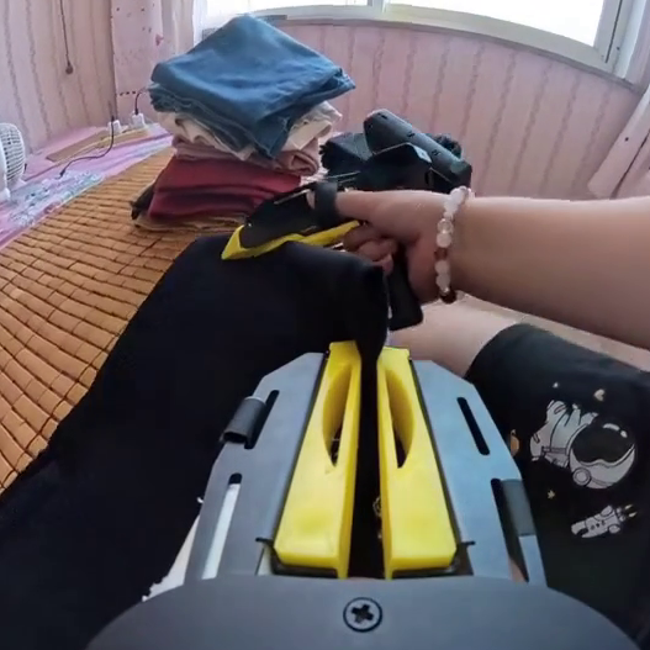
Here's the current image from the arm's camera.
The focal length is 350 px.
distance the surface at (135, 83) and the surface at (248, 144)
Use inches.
approximately 73.2 in
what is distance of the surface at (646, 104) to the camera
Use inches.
approximately 30.3 in
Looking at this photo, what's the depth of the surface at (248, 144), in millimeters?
approximately 529 mm
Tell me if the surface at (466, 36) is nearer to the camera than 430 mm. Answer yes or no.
no
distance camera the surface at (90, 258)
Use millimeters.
approximately 557 mm
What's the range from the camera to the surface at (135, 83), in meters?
approximately 1.611 m
